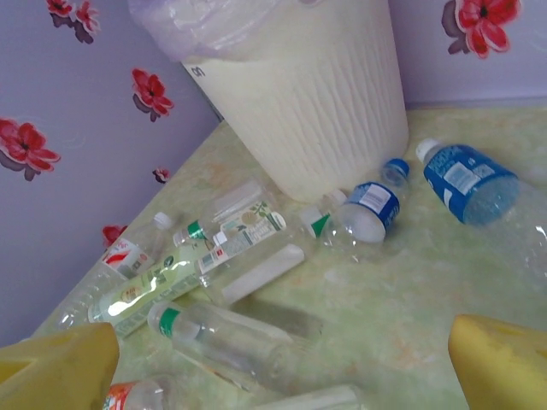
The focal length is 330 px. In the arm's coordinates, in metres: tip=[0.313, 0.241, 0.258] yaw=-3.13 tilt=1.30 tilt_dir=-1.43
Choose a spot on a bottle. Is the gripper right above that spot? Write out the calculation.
Bottle: at (483, 194)
Spot straight below the gripper: below the image
Offset right in the image ≈ 0.125 m
Offset up in the image ≈ 0.192 m
Image right, in the arm's axes = (cos(yaw), sin(yaw)) = (cos(-3.13), sin(-3.13)) = (-1.000, -0.012)
Image up, in the arm's axes = (-sin(yaw), cos(yaw)) = (0.012, -1.000)
Move = offset right × image right + offset up × image up = 0.125 × (-1.000, -0.012) + 0.192 × (0.012, -1.000) = (-0.123, -0.194) m
Goal = tip + move = (0.313, 0.241) + (-0.123, -0.194) = (0.190, 0.047) m
Length of the move = √((-0.123)² + (-0.194)²) = 0.230 m
Lined up (within 0.02 m)? 0.230 ≥ 0.02, so no
